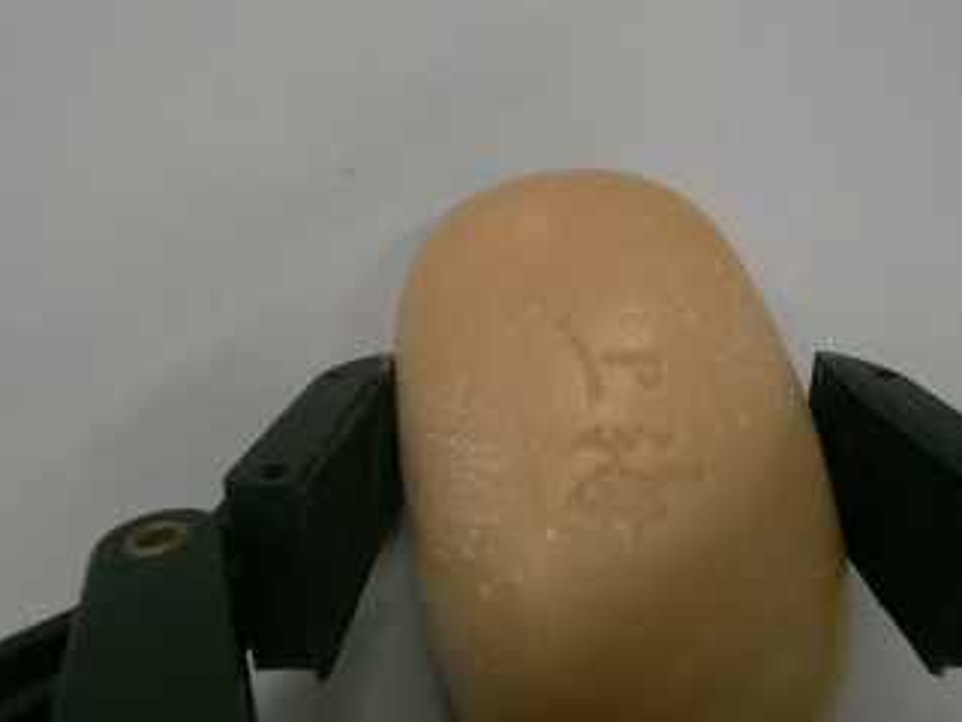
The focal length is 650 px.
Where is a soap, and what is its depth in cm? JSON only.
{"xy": [620, 506], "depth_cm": 6.9}
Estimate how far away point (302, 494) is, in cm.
6.4
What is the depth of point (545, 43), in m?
0.142
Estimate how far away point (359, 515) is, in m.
0.076
